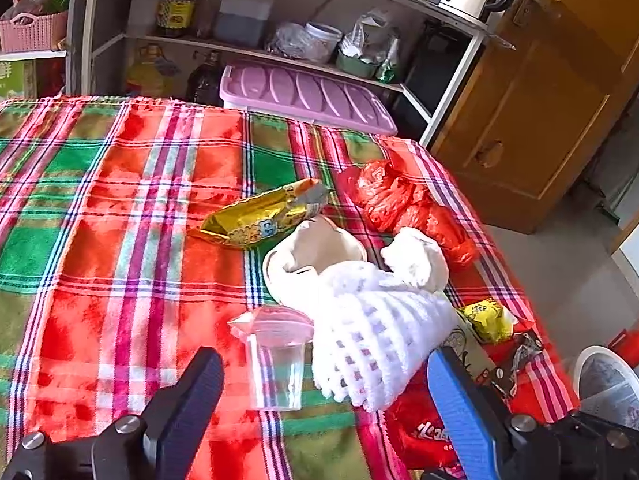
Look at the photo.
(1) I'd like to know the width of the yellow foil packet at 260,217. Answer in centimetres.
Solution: I'd say 3.1 cm.
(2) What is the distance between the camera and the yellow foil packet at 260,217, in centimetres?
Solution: Close to 23.8 cm.
